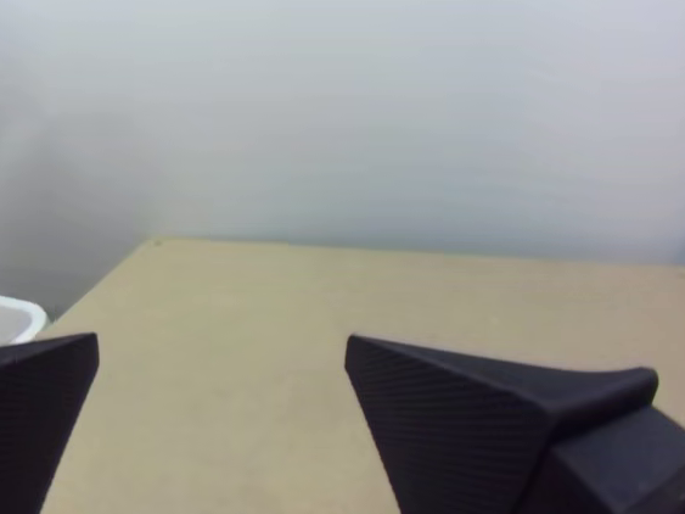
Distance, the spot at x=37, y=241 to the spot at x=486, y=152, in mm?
About 711 mm, straight-line.
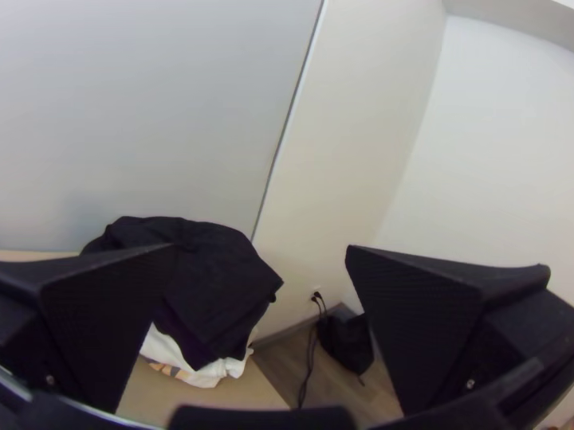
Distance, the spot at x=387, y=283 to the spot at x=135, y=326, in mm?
About 80 mm, straight-line.
